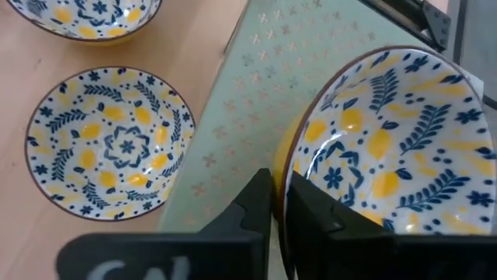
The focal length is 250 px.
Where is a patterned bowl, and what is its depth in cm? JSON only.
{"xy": [111, 128], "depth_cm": 23.5}
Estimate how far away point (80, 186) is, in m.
0.20
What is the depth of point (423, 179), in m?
0.15
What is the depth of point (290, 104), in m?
0.16
